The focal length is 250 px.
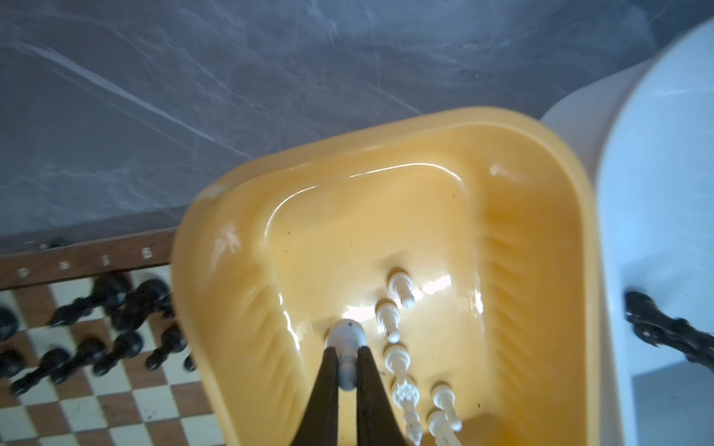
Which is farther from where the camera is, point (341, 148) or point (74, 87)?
point (74, 87)

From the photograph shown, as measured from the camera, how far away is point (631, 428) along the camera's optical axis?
0.366ft

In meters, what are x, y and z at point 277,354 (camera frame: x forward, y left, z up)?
(0.160, 0.046, -0.081)

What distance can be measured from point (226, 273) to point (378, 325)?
0.103 m

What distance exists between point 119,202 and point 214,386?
0.414 feet

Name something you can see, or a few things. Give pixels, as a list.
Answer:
- yellow tub [386,128]

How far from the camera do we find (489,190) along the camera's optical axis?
14.0cm

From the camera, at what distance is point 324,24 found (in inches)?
5.39

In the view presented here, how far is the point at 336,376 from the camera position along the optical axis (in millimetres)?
78

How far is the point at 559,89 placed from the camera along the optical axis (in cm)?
14.4

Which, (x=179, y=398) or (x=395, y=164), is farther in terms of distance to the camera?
(x=179, y=398)

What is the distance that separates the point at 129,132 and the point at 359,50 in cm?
14.2

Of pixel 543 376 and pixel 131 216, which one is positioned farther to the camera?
pixel 131 216

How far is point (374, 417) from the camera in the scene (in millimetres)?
62

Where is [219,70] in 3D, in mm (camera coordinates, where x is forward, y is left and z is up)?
(141, 73, 78)

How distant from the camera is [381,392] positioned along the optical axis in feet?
0.231

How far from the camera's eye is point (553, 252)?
109mm

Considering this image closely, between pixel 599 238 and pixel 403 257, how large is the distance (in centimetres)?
9.1
